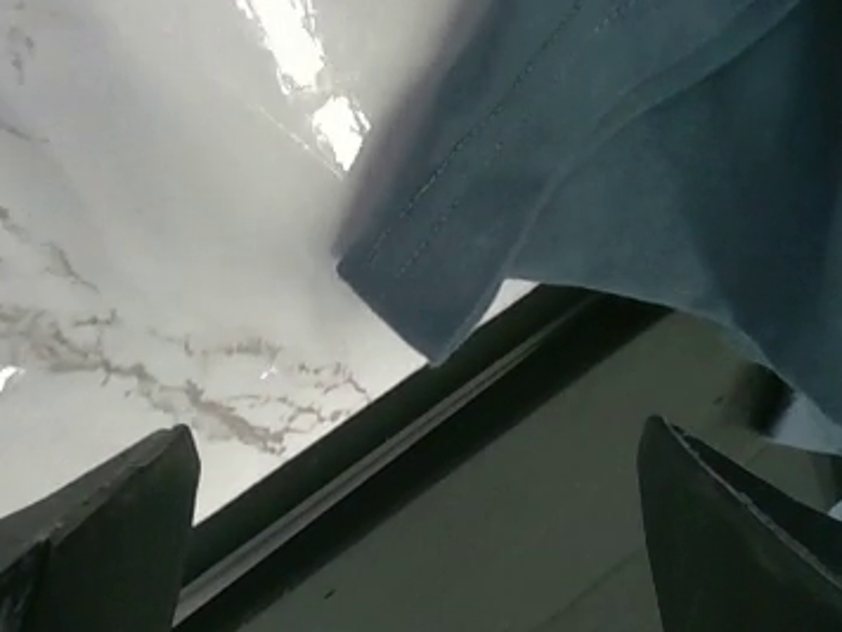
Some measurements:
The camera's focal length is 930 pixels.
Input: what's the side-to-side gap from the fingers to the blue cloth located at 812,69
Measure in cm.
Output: Right: 7.6 cm.
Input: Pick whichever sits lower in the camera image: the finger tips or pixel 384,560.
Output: Pixel 384,560.
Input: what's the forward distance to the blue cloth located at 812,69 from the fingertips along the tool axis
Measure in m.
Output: Approximately 0.070 m.
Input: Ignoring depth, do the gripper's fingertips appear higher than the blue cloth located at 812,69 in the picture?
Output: No.
